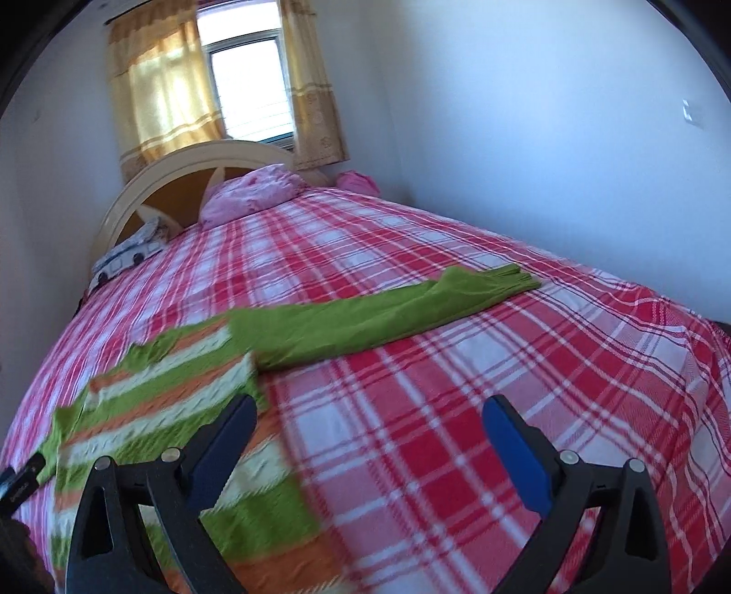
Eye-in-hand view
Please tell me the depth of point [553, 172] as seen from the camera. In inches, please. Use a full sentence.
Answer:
Along the camera's viewing axis, point [553, 172] is 35.9in out.
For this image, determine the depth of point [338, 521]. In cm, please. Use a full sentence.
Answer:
The distance between the lens and point [338, 521] is 15.1cm.
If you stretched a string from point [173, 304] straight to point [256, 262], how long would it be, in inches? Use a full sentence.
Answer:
The actual distance between point [173, 304] and point [256, 262] is close to 8.6in.
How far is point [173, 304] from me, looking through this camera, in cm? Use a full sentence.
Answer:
The z-distance from the camera to point [173, 304] is 52.6cm.
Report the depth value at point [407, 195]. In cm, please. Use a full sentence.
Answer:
Point [407, 195] lies at roughly 208.8cm from the camera.
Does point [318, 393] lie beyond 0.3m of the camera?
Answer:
No
